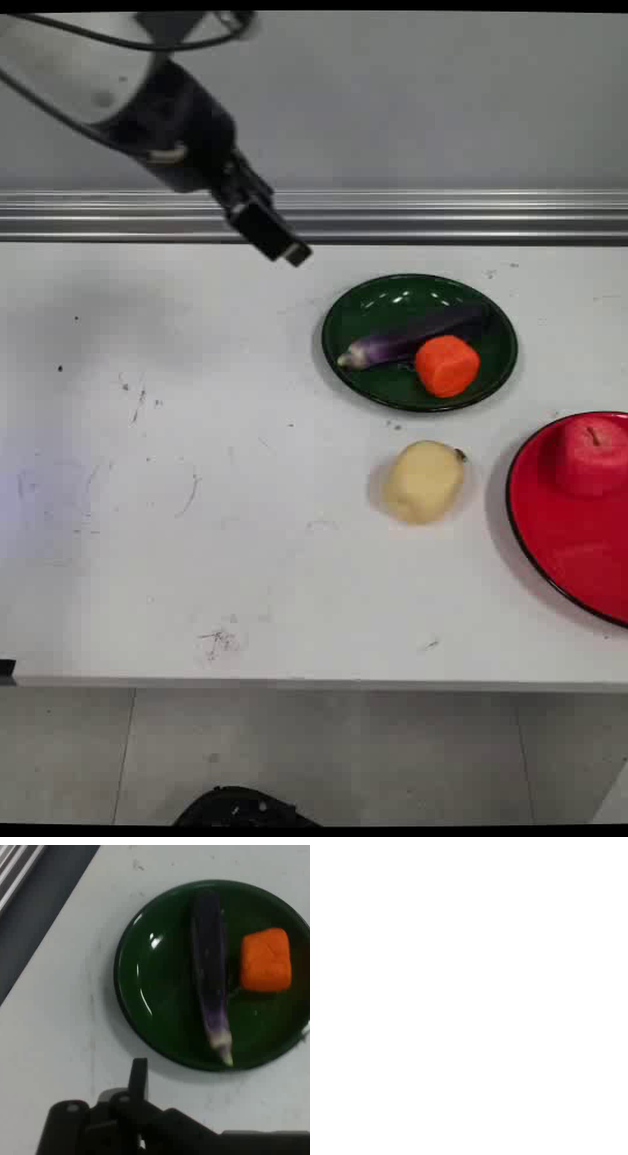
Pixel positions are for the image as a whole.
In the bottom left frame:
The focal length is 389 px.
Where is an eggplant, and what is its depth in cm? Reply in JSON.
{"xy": [211, 974], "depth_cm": 39.6}
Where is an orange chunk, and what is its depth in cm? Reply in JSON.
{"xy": [266, 959], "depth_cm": 39.2}
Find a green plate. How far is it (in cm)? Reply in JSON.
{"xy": [149, 1001], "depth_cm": 42.7}
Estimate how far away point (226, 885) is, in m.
0.455
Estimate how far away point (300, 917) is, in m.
0.438
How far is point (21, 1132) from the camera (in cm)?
38.8
